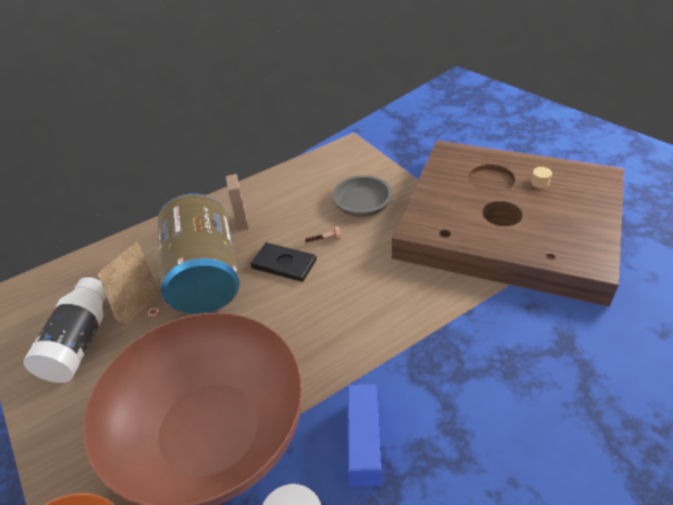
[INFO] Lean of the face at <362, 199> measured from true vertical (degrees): 90
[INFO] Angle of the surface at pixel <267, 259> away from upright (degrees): 89
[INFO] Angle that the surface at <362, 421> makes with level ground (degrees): 0
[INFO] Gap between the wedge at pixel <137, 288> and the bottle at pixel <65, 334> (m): 0.008
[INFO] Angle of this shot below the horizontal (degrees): 44
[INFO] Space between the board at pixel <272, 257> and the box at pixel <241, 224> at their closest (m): 0.039
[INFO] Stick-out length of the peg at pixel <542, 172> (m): 0.014
